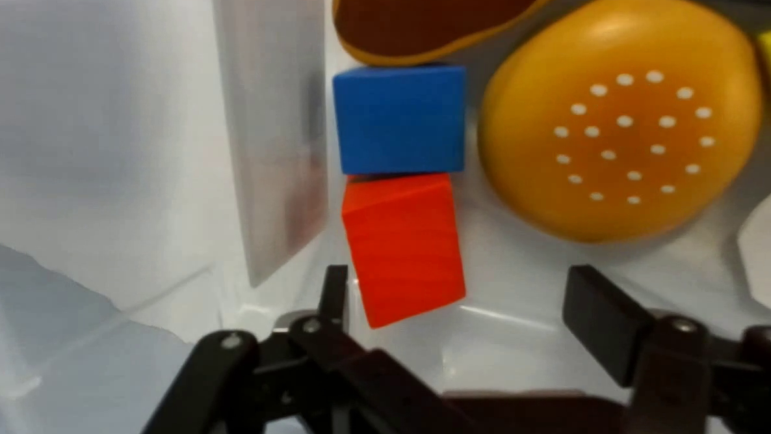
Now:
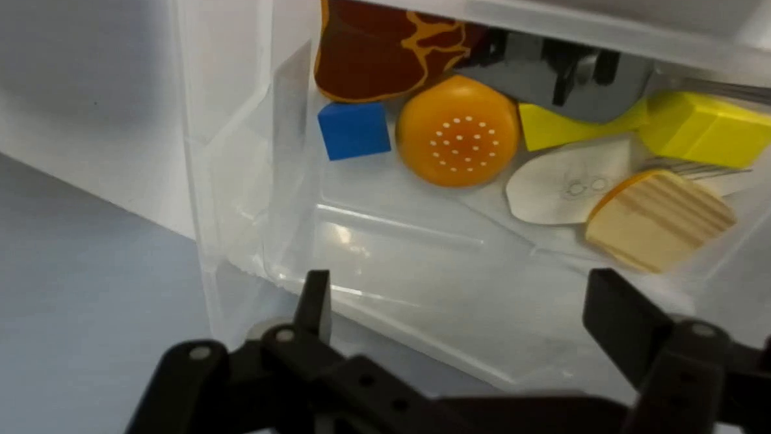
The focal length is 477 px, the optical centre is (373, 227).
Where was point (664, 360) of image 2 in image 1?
on the gripper
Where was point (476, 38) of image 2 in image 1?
out of view
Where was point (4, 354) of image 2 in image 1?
out of view
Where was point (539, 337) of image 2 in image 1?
out of view
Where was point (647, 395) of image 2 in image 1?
on the gripper
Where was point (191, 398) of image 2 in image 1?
on the gripper
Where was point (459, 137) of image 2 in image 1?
[619, 124]
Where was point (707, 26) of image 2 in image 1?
out of view
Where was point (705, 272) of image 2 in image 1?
out of view
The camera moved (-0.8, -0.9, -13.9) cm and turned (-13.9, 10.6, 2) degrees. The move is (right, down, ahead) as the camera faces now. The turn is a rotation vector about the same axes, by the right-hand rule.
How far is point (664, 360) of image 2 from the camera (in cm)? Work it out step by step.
Same point in image 1: it moves with the camera, so can't triangulate
Estimated depth ≈ 9.6 cm
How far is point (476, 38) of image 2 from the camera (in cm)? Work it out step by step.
Same point in image 1: out of view, so can't triangulate
Estimated depth ≈ 22.8 cm
